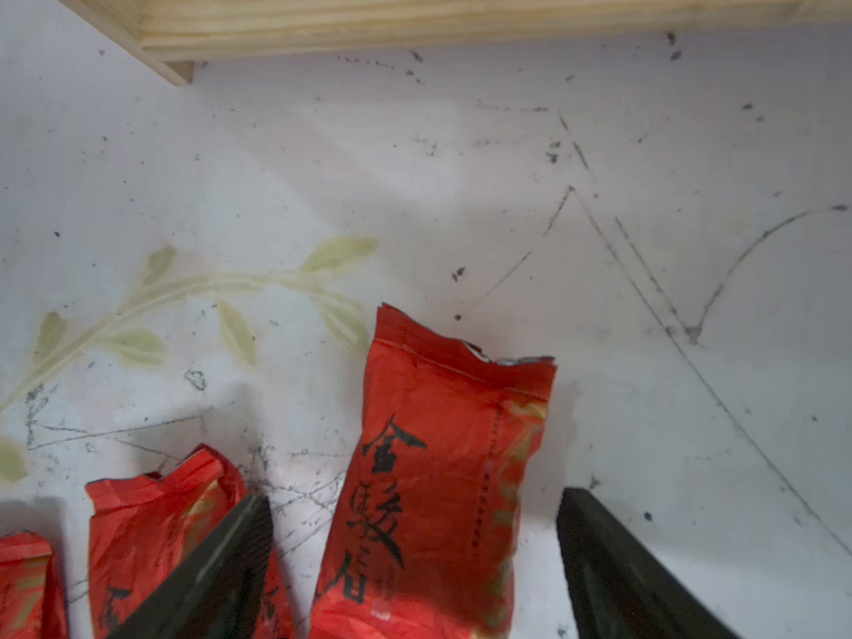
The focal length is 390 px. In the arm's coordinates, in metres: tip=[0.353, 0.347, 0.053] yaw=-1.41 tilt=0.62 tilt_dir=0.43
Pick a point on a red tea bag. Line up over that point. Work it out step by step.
Red tea bag: at (439, 463)
Where the gripper would land: (418, 500)
Offset right in the picture ≈ 0.006 m
Offset up in the picture ≈ 0.009 m
Picture right, in the arm's axes = (cos(yaw), sin(yaw)) = (cos(-1.41), sin(-1.41)) = (0.160, -0.987)
Picture up, in the arm's axes = (-sin(yaw), cos(yaw)) = (0.987, 0.160)
Move = offset right · picture right + offset up · picture up = 0.006 · (0.160, -0.987) + 0.009 · (0.987, 0.160) = (0.010, -0.004) m
Target = tip + move = (0.353, 0.347) + (0.010, -0.004) = (0.363, 0.343) m
Length of the move = √(0.010² + (-0.004)²) = 0.011 m
Lined up already (within 0.02 m)? 0.011 < 0.02, so yes
